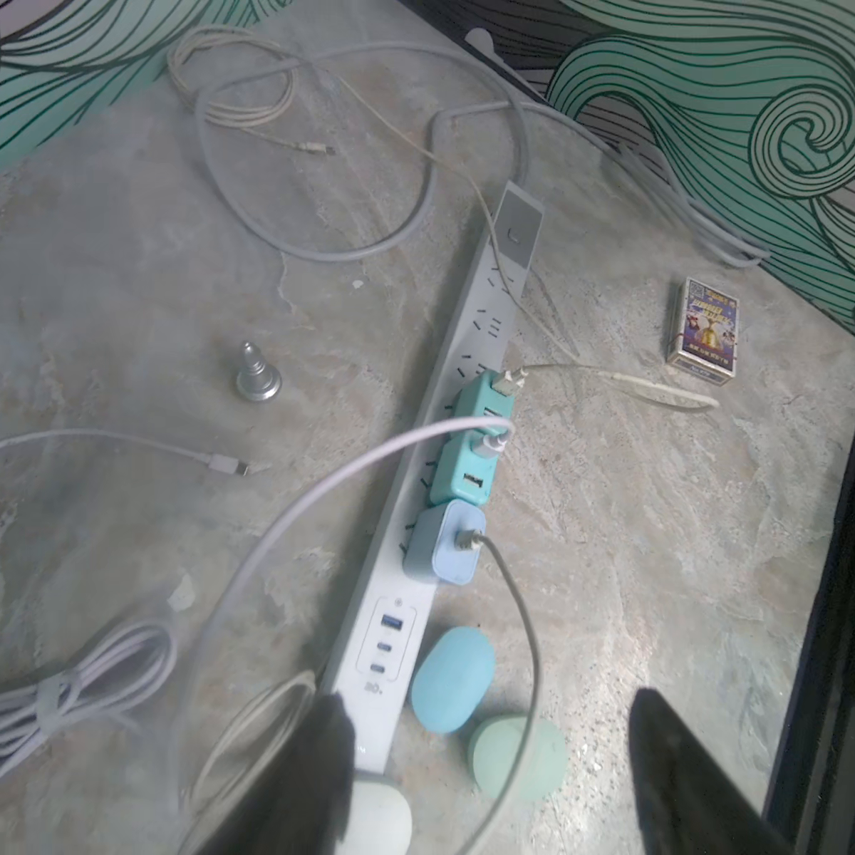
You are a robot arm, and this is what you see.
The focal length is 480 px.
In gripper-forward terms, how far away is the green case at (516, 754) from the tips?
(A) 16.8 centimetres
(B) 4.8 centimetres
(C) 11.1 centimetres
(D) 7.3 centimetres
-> C
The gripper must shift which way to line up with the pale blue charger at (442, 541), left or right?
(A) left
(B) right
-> A
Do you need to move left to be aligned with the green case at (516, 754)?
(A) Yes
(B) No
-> B
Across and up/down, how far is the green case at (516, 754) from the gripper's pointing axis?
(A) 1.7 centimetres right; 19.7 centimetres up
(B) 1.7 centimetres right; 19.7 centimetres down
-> B
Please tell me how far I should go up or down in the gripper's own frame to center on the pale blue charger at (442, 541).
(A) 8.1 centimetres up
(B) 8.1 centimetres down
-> B
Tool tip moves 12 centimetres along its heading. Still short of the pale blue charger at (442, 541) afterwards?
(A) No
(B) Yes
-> B
